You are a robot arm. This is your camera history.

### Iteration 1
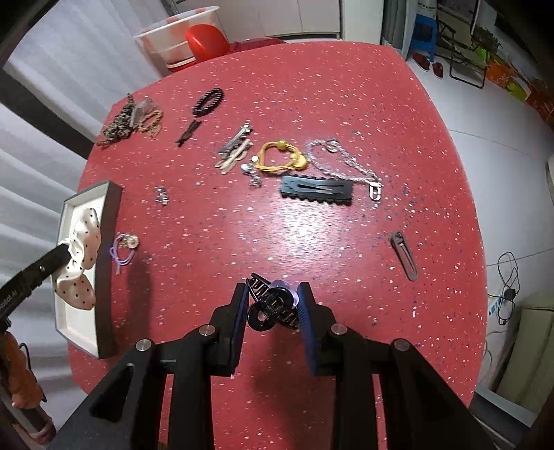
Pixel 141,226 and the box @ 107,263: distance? Best guess: 3.5 in.
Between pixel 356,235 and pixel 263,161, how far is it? Around 5.5 in, point to point.
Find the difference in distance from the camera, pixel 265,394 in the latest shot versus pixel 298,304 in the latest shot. About 3.1 in.
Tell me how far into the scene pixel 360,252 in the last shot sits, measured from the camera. 8.2 in or so.

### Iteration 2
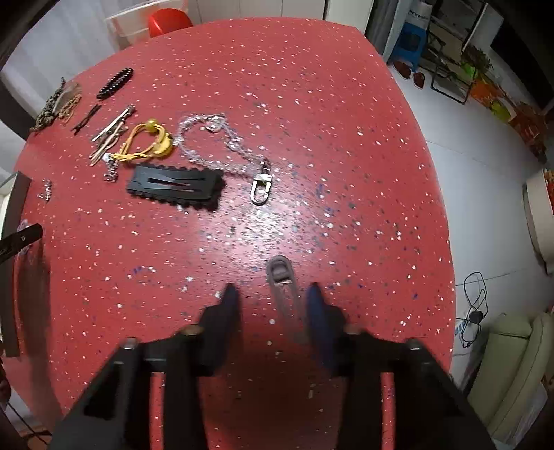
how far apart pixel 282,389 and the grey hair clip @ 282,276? Roughly 3.0 in.
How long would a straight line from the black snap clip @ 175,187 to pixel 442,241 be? I'd say 8.4 in.
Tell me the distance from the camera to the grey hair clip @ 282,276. The depth is 5.1 in.
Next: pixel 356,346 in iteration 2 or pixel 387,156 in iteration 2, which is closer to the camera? Should be pixel 356,346 in iteration 2.
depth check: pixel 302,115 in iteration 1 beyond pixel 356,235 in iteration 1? yes
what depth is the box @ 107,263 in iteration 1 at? Maybe 10.3 in.
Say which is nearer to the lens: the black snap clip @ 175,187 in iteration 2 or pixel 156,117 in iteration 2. The black snap clip @ 175,187 in iteration 2 is nearer the lens.
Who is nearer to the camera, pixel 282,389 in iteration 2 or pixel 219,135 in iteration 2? Pixel 282,389 in iteration 2 is closest.
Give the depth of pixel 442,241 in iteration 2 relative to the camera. About 5.3 in.
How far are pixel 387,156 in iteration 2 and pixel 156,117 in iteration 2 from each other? I get 8.6 in.
